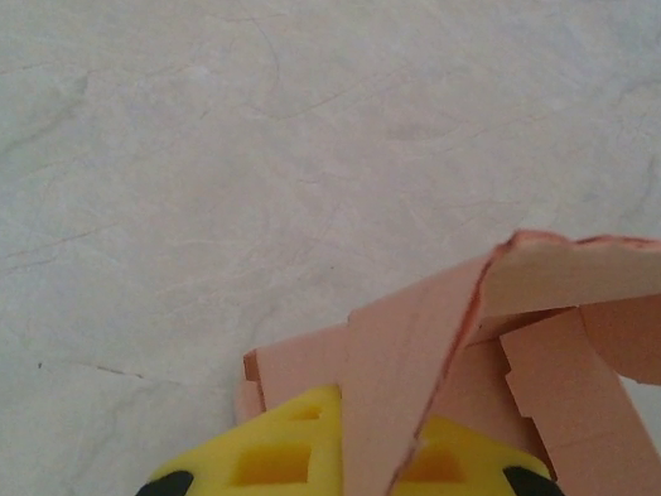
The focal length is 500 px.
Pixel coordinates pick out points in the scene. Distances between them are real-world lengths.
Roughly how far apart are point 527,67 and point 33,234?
1.013ft

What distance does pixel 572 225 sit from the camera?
0.937 ft

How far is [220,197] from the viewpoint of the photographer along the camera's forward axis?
234mm

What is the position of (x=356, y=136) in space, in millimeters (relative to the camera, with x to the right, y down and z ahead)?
(14, -61, 268)

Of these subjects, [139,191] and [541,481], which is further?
[139,191]

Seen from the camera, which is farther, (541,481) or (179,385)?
(179,385)

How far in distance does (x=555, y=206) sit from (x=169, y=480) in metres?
0.278

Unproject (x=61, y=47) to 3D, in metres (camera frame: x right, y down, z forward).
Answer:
(-0.132, -0.099, 0.240)

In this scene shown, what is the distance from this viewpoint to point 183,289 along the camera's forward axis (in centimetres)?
21.3

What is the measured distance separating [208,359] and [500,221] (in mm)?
170

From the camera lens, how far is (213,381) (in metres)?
0.203

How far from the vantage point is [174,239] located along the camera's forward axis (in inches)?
8.68

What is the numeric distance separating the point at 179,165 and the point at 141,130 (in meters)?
0.026

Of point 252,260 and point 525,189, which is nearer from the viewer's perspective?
point 252,260

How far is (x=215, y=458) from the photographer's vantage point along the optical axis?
0.067 meters

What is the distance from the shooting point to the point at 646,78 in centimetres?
36.2

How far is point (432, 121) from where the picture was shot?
0.941ft

